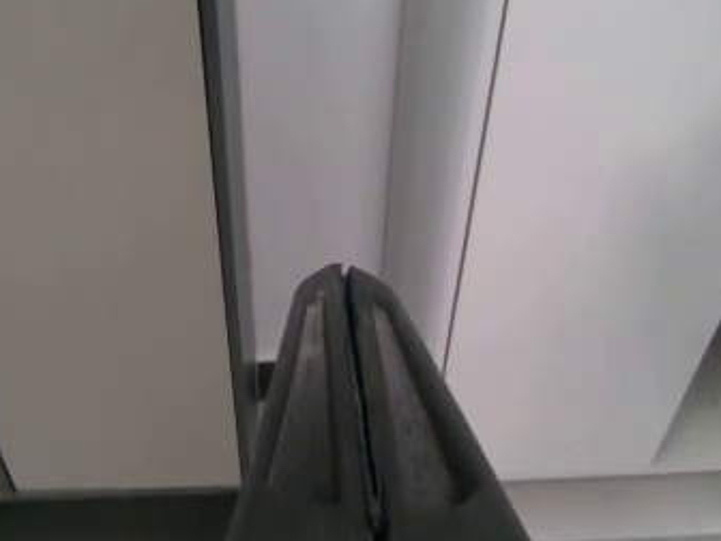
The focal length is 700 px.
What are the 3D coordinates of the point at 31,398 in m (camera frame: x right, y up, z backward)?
(-0.309, -0.119, -0.622)

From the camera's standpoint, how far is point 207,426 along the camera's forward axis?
2.204 ft

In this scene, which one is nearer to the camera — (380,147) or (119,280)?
(119,280)

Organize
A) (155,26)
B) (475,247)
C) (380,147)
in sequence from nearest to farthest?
(155,26)
(475,247)
(380,147)

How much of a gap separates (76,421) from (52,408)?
0.03 metres

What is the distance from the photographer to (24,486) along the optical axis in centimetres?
68.3

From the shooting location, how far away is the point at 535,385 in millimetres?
694

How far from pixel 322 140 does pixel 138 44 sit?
357 millimetres

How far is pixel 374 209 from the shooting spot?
873 mm

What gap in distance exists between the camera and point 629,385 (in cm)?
71.1

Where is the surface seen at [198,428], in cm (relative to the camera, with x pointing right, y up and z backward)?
(-16.1, -15.6, -67.2)

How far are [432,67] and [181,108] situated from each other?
0.23 metres

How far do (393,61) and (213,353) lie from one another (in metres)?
0.38

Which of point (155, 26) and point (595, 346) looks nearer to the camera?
point (155, 26)

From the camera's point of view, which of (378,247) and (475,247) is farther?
(378,247)

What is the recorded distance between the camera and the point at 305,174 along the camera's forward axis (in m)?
0.84

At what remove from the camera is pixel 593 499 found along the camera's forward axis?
890 millimetres

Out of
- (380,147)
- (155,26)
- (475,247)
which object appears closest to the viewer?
(155,26)

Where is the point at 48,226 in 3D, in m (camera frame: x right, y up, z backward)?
(-0.246, 0.035, -0.533)

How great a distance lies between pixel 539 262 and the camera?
24.10 inches

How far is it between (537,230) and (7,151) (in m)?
0.42

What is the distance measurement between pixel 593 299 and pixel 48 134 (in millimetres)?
471

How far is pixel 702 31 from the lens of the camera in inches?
20.79
